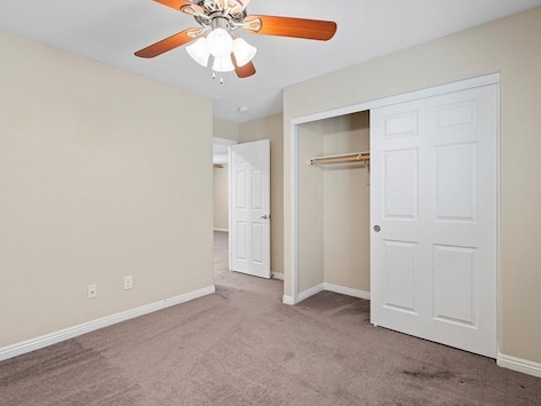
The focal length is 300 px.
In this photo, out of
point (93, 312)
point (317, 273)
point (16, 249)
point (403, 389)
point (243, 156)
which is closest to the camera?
point (403, 389)

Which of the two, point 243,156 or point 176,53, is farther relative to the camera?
point 243,156

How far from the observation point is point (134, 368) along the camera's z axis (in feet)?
7.09

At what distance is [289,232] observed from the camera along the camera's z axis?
3.44 m

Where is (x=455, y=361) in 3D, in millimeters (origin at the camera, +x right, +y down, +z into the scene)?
(1360, 1164, 2254)

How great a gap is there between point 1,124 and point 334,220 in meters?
3.40

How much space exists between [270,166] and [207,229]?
1382mm

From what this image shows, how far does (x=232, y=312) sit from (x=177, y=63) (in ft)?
8.38

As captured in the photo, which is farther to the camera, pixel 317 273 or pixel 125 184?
pixel 317 273

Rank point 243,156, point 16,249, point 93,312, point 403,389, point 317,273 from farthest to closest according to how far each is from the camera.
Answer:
point 243,156
point 317,273
point 93,312
point 16,249
point 403,389

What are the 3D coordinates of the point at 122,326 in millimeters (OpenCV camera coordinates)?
(-1399, 1165, 2861)

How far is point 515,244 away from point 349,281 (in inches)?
75.8

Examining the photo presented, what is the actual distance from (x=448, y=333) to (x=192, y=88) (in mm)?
3497

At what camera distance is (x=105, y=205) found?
285 cm

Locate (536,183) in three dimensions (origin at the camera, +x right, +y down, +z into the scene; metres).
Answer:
(1.79, -0.13, 2.03)

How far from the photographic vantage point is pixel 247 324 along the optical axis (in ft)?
9.53

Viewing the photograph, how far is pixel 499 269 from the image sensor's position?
2.21 meters

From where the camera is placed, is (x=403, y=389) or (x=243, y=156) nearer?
(x=403, y=389)

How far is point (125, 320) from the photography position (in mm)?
2979

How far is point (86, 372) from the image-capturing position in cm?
212

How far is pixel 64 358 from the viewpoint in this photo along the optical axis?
2.29 m

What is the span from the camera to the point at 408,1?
1.91 meters

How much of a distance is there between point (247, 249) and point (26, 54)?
3.46m
